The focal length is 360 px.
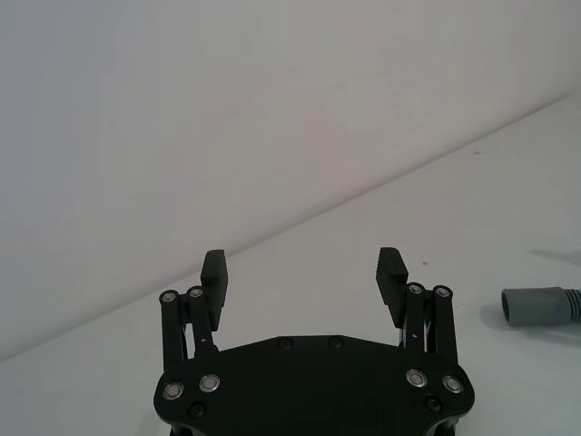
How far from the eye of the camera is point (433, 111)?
0.52 m

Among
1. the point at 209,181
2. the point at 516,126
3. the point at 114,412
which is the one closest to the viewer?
the point at 114,412

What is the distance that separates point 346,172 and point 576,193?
27.7cm

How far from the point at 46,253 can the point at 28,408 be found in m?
0.11

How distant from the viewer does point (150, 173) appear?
319 millimetres

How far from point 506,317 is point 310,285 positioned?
160 mm

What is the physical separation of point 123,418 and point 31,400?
0.08 metres

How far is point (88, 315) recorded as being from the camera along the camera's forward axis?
1.100 feet

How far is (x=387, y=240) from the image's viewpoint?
381mm

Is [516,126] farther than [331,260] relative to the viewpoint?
Yes

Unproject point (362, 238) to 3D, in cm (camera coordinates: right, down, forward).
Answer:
(7.9, 2.0, 38.9)

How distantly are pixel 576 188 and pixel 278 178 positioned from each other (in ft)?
1.20

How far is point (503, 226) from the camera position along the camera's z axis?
383 millimetres

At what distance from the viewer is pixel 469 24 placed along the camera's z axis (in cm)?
48.2

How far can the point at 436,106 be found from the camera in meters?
0.52

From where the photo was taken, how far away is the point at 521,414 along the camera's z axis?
0.712 feet

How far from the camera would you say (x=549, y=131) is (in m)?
0.60

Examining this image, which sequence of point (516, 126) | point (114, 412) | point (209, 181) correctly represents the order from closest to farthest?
1. point (114, 412)
2. point (209, 181)
3. point (516, 126)

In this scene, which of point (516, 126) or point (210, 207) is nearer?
point (210, 207)

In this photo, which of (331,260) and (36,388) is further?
(331,260)

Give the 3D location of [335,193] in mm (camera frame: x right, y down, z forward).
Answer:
(59, -34, 464)

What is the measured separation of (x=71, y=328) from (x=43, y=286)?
5.1cm

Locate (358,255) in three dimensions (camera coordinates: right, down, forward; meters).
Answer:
(0.069, 0.037, 0.363)
